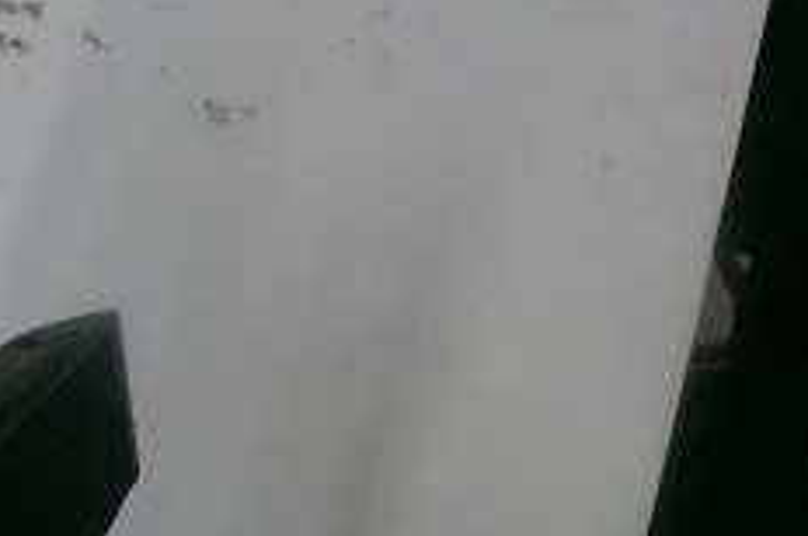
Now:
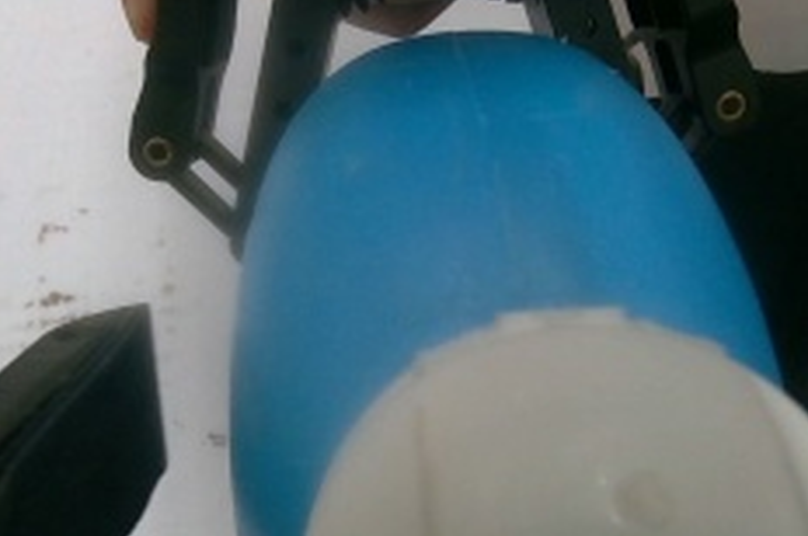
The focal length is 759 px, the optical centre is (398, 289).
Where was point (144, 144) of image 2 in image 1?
moved
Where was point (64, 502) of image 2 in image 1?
on the gripper
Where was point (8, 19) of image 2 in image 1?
out of view
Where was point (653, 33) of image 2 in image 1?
moved
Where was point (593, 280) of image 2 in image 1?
moved
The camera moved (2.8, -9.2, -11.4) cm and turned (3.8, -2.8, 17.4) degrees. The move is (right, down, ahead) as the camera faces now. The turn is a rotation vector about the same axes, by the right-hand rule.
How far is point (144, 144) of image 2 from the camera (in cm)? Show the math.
Same point in image 1: it moved, so can't triangulate
Depth ≈ 12.7 cm
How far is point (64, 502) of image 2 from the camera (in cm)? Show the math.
Same point in image 1: it moves with the camera, so can't triangulate
Depth ≈ 7.5 cm
